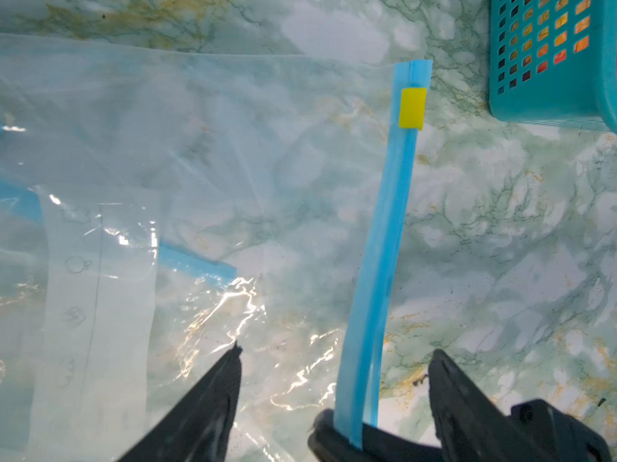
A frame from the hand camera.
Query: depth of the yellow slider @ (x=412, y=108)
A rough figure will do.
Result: 10 centimeters
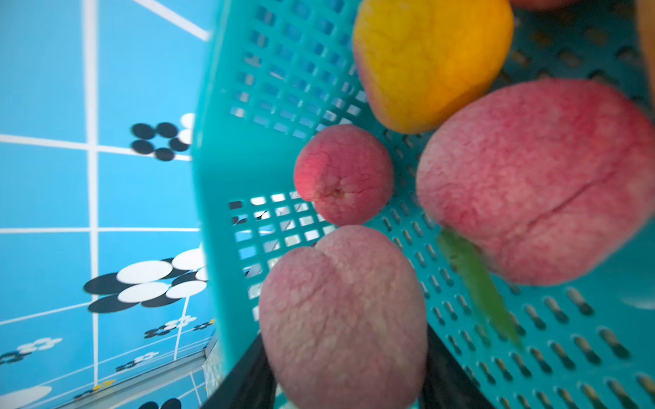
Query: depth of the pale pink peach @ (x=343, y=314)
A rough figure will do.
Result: 7 centimeters
